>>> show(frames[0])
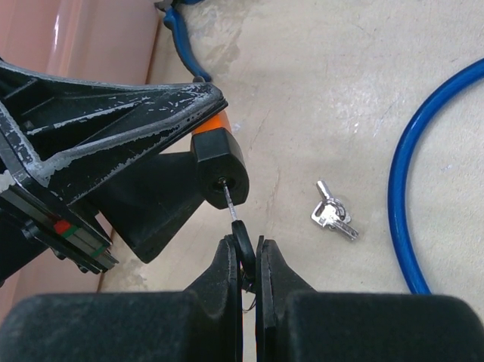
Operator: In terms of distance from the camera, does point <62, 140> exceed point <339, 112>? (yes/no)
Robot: no
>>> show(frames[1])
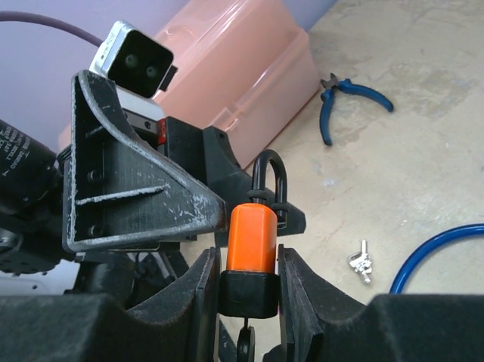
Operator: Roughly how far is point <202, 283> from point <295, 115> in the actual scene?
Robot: 53.1cm
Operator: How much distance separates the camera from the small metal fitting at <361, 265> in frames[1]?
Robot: 38.6cm
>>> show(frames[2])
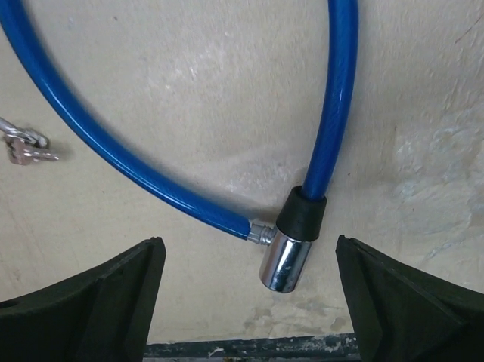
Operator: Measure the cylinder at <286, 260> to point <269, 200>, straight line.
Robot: 3.6cm
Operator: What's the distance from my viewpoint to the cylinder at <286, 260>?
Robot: 17.7cm
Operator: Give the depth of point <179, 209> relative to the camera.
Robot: 19.7cm
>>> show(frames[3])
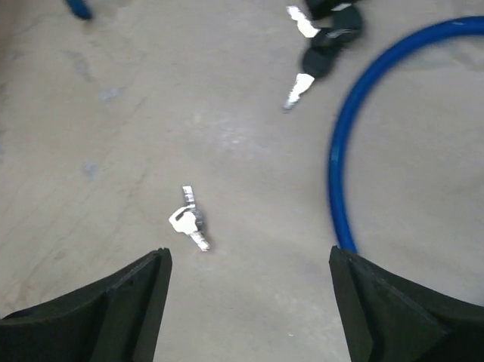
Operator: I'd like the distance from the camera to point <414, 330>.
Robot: 7.2cm
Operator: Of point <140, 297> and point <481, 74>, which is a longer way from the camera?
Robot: point <481, 74>
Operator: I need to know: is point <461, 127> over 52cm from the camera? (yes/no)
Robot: no
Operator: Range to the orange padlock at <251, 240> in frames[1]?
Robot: 12.5cm
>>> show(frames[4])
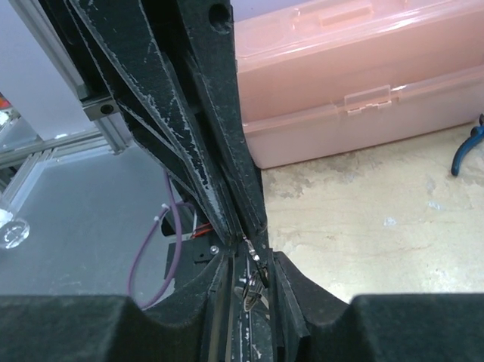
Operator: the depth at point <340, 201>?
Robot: 51.8cm
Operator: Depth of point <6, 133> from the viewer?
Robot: 118.2cm
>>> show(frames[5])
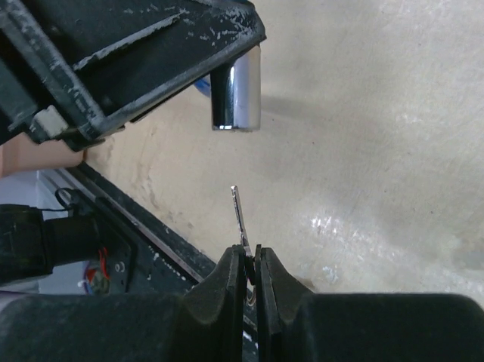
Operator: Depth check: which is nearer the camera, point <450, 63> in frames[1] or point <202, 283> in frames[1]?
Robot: point <202, 283> in frames[1]
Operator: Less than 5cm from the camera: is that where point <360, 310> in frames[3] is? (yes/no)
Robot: no
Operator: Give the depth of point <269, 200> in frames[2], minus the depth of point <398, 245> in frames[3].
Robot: -3.8cm
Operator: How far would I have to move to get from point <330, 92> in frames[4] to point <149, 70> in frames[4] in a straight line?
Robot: 42.5cm
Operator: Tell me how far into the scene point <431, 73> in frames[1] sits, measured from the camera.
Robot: 48.1cm
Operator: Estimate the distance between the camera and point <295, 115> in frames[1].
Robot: 59.5cm
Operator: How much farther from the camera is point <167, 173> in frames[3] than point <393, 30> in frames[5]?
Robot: 9.2cm
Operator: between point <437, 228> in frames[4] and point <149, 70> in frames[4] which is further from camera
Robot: point <437, 228> in frames[4]
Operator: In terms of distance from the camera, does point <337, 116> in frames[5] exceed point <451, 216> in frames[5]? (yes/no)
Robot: yes
